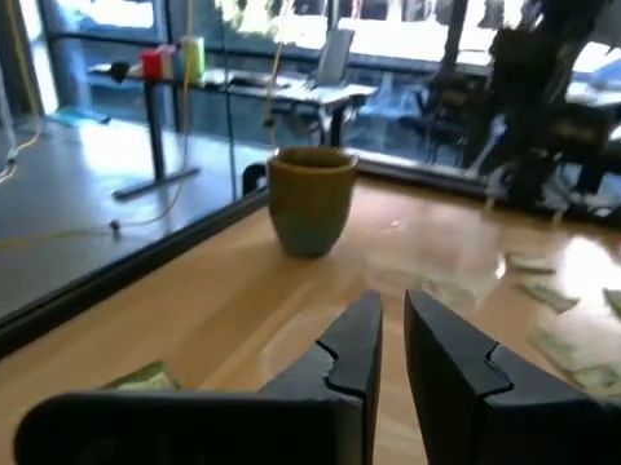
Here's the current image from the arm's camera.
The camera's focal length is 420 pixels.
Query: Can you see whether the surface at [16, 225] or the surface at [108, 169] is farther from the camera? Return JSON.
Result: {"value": "surface at [108, 169]"}
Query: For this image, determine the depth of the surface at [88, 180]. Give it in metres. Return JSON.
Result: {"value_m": 3.17}
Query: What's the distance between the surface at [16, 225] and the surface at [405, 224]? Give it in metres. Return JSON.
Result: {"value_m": 2.57}
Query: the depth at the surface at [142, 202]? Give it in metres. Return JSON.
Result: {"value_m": 2.85}
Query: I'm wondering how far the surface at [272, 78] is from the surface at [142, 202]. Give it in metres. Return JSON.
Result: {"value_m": 1.24}
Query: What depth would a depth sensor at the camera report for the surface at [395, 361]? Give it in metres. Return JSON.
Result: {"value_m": 0.34}
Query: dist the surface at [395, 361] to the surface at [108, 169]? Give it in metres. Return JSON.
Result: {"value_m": 3.52}
